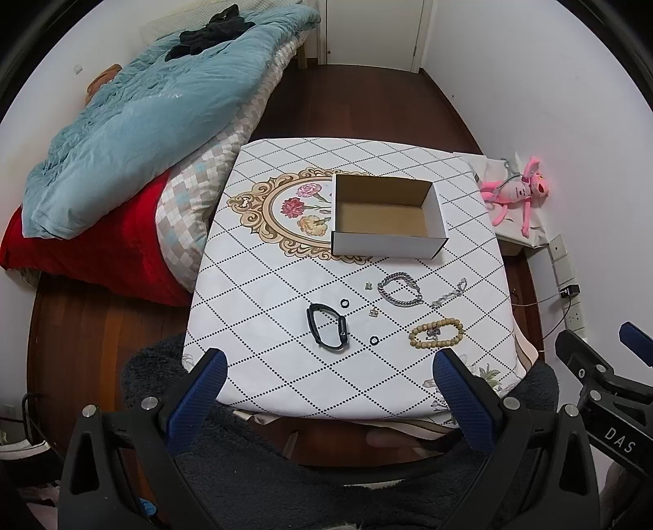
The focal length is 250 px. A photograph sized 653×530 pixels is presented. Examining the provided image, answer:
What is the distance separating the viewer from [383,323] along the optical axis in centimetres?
37.5

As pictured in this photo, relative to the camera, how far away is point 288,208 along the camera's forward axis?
0.456 metres

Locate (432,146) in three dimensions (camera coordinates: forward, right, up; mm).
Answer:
(1216, 596, 753)

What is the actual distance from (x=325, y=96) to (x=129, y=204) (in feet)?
5.100

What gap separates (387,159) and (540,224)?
73.1 centimetres

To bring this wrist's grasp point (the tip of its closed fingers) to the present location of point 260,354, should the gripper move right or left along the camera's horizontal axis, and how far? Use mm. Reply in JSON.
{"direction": "left", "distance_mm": 103}

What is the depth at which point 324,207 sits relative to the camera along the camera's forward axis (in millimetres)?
459

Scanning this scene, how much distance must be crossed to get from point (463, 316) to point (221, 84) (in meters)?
0.770

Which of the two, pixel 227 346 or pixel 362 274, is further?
pixel 362 274

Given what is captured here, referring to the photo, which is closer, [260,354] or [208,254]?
[260,354]

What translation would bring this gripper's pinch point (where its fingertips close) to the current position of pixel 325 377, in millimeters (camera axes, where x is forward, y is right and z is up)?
(212, -5, -112)

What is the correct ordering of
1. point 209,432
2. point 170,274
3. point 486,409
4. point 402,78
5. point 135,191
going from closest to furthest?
point 486,409 → point 209,432 → point 135,191 → point 170,274 → point 402,78

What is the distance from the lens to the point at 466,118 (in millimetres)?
1188

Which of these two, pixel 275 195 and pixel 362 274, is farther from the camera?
pixel 275 195

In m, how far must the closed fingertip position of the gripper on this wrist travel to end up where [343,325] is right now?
0.239

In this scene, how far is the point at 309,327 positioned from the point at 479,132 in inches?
57.68

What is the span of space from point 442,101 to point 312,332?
2009 millimetres

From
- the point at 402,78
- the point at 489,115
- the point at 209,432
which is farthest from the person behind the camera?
the point at 402,78

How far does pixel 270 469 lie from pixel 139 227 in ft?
1.640

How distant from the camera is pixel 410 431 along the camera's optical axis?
0.384 metres

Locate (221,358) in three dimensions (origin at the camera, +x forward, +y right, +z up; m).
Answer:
(0.103, -0.049, -0.037)

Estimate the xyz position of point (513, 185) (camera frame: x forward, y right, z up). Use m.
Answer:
(0.738, 0.728, 0.361)

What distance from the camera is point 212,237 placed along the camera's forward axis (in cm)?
43.1

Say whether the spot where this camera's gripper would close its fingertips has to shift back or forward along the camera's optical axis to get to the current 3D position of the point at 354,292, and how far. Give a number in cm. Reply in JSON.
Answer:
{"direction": "forward", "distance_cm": 26.3}

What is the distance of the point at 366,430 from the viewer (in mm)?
665

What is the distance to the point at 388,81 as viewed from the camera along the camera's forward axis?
61.27 inches

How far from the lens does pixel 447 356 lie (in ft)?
0.317
